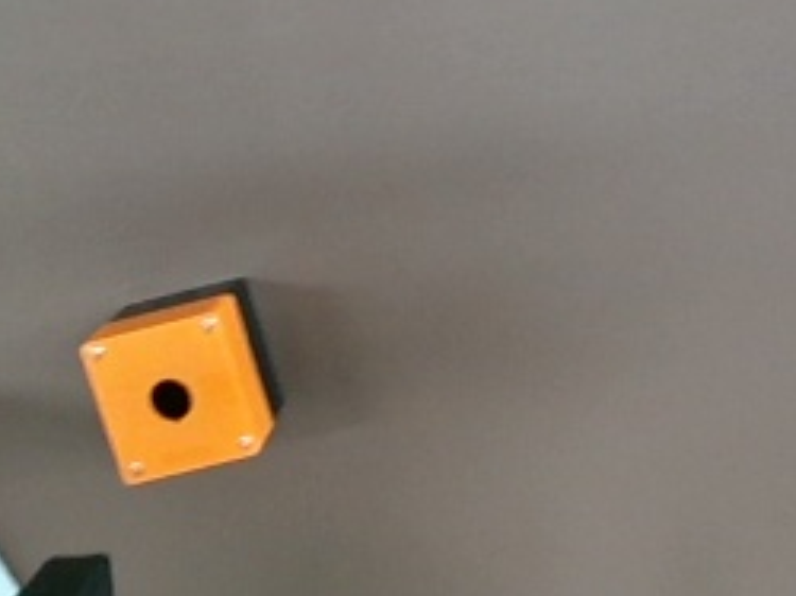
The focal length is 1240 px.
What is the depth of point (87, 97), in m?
0.656
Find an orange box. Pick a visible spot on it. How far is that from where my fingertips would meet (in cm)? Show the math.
Where the fingertips would meet: at (480, 572), depth ≈ 16.4 cm
Orange box: at (183, 380), depth ≈ 61.6 cm
Ahead = object depth − fingertip depth = 61.6 − 16.4 = 45.2 cm
Right of the fingertips ≈ -17.9 cm
Down from the fingertips ≈ 6.9 cm
Distance = √(ahead² + right² + down²) = √(45.2² + (-17.9)² + 6.9²) = 49.1 cm
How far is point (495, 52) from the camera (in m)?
0.656
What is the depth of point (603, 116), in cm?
66.2
